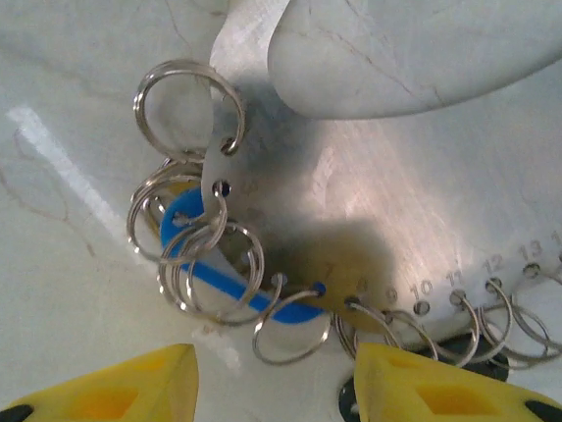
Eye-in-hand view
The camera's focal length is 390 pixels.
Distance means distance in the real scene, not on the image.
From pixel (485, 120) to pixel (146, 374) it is 9.5cm.
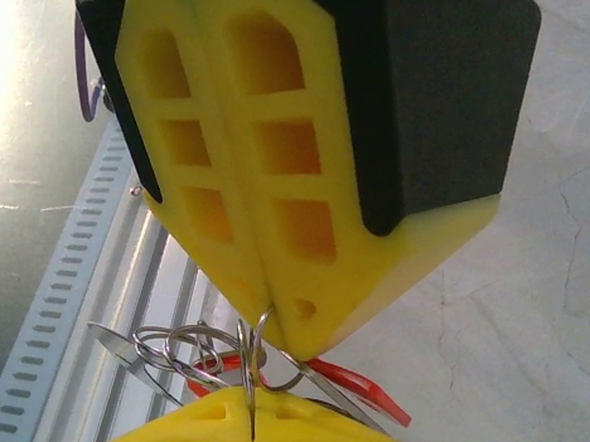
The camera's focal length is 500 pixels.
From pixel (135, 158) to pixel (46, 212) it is 34.7cm.
